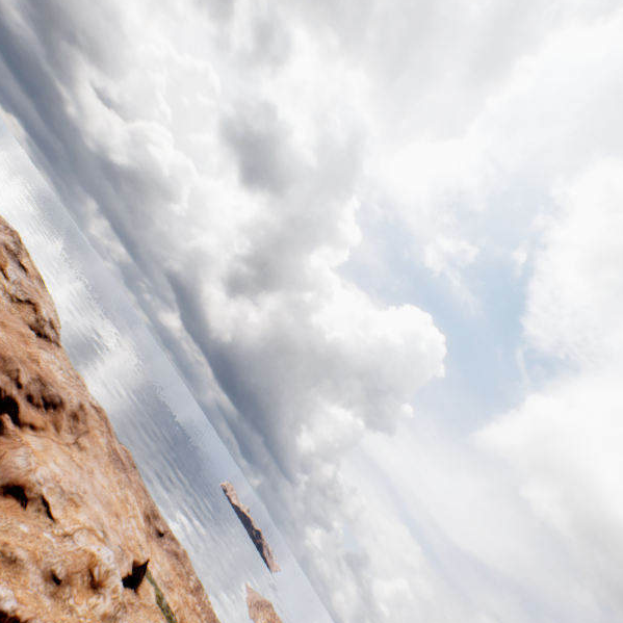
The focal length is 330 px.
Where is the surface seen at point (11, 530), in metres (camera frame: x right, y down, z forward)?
(-15.62, 11.45, 17.74)

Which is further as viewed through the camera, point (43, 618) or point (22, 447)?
point (22, 447)

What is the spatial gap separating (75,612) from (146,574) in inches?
688

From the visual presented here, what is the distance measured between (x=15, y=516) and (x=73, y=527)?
419cm

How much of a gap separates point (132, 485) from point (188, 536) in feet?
179

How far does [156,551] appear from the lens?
37.9 meters

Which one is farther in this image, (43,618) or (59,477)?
(59,477)

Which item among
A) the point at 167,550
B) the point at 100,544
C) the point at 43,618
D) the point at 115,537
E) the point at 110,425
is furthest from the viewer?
the point at 167,550

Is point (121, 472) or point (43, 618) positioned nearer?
point (43, 618)

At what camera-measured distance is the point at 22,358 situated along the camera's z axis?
79.1ft

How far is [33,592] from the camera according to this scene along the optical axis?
16.5m

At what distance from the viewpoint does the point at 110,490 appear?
30023 millimetres

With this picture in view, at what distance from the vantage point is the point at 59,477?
927 inches

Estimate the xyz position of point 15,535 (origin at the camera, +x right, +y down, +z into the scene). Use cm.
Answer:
(-1534, 1159, 1761)

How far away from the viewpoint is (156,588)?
33306 mm

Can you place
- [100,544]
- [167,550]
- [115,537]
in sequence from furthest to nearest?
1. [167,550]
2. [115,537]
3. [100,544]

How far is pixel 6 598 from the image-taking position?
1503 cm

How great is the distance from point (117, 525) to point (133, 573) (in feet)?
14.9

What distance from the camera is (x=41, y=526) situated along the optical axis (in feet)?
66.2

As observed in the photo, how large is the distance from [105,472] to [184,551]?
2097 centimetres

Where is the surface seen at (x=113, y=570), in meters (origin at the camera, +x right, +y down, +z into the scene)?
(-12.51, 16.41, 21.40)

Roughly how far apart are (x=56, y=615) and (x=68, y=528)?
6216 mm

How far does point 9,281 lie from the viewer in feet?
102
